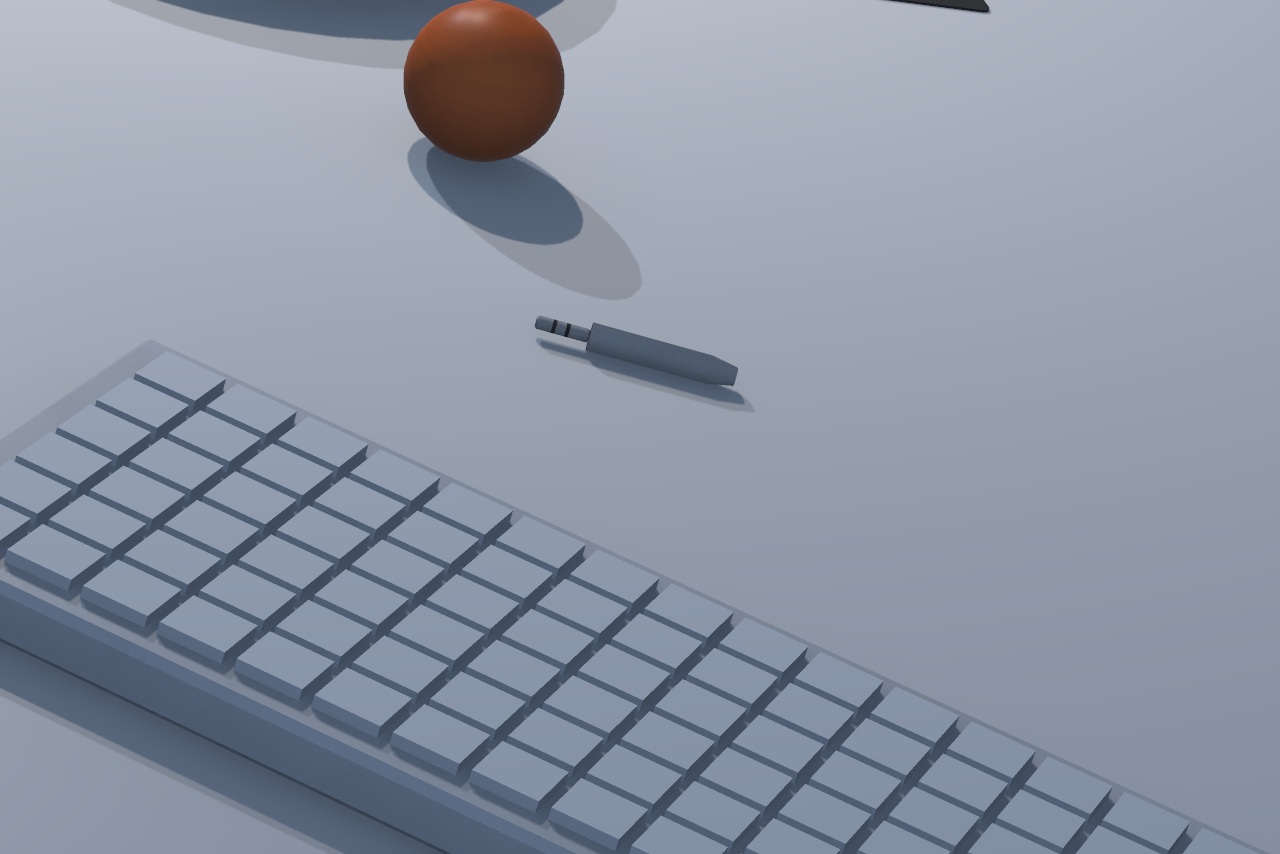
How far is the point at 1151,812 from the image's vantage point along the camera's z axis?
1.22 m

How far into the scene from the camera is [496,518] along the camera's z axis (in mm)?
1255

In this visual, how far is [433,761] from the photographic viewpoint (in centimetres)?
115.8

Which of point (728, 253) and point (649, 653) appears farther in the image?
point (728, 253)

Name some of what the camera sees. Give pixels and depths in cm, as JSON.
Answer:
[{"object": "keyboard", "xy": [480, 653], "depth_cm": 120.5}, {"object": "plug", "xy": [645, 351], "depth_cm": 137.8}]

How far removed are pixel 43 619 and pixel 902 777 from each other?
19.1 cm

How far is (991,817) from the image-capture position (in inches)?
47.36

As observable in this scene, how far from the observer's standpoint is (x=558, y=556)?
124.7 cm

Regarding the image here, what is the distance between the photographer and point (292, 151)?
1.44 metres

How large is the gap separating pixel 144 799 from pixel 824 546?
240 mm

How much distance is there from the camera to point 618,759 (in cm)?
117.5

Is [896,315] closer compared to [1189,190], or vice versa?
[896,315]

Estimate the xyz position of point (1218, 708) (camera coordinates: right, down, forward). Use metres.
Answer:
(0.138, 0.067, 1.307)

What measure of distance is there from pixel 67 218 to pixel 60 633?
0.22 metres

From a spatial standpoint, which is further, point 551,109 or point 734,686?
point 551,109

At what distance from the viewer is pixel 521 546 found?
1246 millimetres

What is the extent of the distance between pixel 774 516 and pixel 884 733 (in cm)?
12.5

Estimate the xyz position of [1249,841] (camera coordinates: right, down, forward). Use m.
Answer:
(0.139, 0.095, 1.254)
